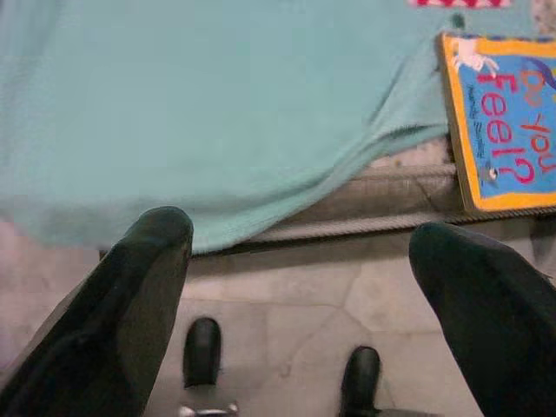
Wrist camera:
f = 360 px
[request] If you stretched a string from point [266, 75] straight to the marble floor located at [287, 314], how long would it be? Measure in centimetres. Answer in JSON.
[reply] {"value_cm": 51.0}
[request] Say the depth of the marble floor located at [287, 314]. Measure in centimetres. Answer in JSON.
[reply] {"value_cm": 70.7}
[request] distance point [169, 138] and point [385, 139]
Measure in centimetres. Answer in JSON.
[reply] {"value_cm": 18.5}
[request] What is the range offset of point [239, 304] behind point [512, 135]? Measure in centimetres. Answer in JSON.
[reply] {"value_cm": 39.8}
[request] What's the depth of point [304, 164] in this frame? Measure in centimetres. Answer in JSON.
[reply] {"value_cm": 30.1}
[request] Where along the depth axis is point [385, 139], counting from the camera? Measure in centimetres. Answer in JSON.
[reply] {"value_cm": 30.5}
[request] Say the depth of point [482, 49]. Measure in centimetres. Answer in JSON.
[reply] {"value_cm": 32.3}
